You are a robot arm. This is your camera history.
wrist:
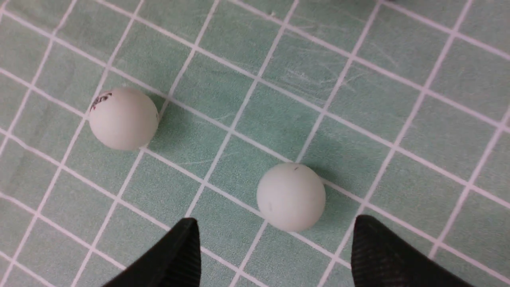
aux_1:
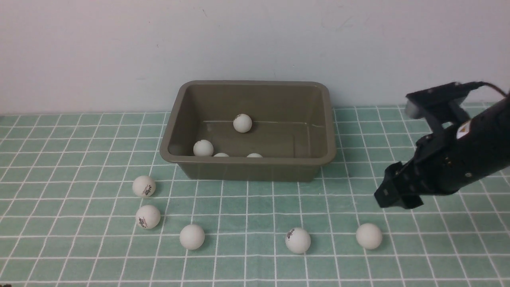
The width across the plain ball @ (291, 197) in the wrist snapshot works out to 3.9 centimetres.
